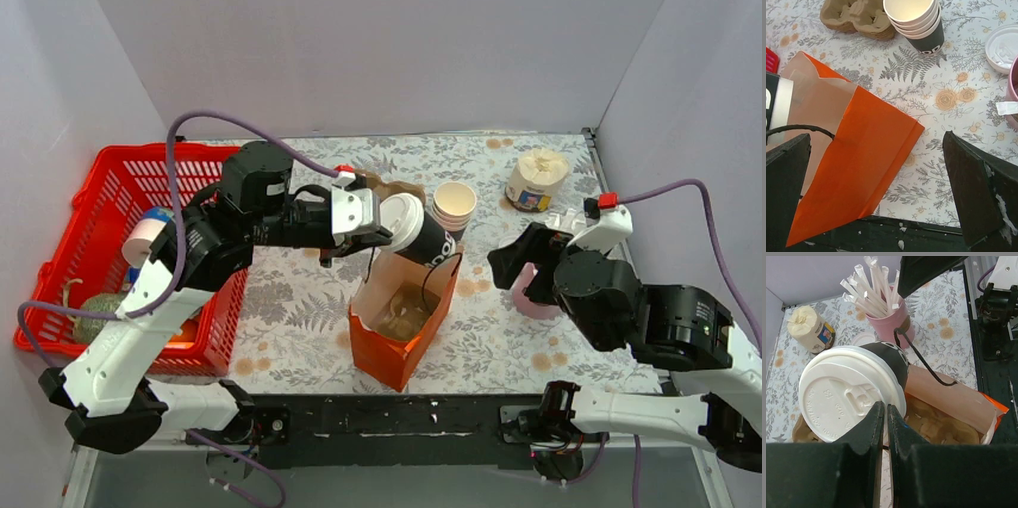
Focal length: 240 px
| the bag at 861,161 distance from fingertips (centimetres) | 19.2 |
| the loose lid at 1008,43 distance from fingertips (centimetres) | 39.6 |
